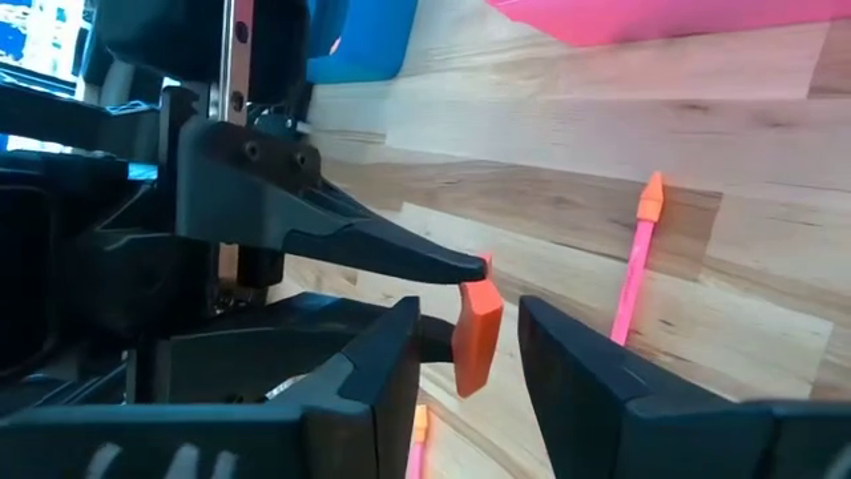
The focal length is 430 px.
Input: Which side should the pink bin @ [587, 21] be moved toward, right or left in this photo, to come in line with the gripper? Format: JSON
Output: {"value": "left"}
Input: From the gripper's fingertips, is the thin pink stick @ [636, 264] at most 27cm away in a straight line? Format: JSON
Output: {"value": true}
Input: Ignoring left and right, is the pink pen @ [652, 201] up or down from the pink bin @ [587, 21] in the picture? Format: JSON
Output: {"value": "down"}
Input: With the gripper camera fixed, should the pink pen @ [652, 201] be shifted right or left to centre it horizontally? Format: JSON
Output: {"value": "left"}
